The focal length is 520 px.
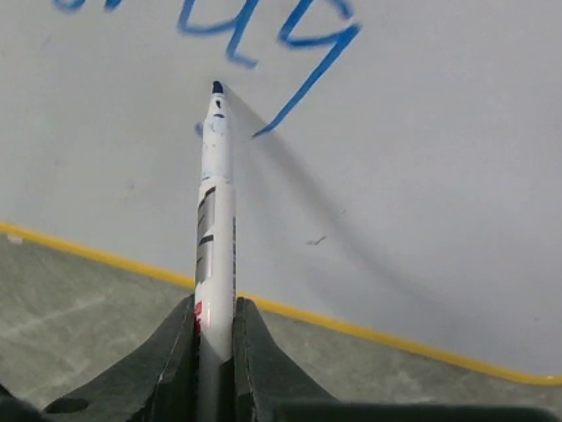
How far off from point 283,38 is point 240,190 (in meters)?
0.06

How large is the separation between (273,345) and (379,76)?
0.08 m

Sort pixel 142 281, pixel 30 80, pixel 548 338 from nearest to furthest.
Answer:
pixel 30 80 → pixel 548 338 → pixel 142 281

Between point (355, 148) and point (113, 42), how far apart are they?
78 mm

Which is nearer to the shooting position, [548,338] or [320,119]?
[320,119]

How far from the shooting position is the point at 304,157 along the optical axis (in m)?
0.17

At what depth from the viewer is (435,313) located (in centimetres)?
21.2

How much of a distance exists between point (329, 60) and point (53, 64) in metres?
0.08

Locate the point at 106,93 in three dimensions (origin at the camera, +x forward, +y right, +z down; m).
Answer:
(0.160, -0.055, -0.037)

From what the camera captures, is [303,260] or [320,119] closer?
[320,119]

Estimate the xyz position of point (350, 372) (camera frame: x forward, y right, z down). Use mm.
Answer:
(250, 34, 79)

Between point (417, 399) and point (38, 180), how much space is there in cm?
19.8

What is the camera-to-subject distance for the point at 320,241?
0.19 meters

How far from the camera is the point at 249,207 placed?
186 mm

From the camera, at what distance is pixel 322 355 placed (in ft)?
0.82

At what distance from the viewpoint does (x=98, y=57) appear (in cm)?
15.1

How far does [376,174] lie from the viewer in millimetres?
168

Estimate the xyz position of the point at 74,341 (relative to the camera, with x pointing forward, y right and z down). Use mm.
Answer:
(266, -112, 71)

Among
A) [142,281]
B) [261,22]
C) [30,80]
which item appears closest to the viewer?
[261,22]

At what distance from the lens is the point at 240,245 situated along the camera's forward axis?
20.0 centimetres

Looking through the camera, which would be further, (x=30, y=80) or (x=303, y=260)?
(x=303, y=260)

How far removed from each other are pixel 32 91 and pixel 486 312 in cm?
18.6

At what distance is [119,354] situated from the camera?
264mm
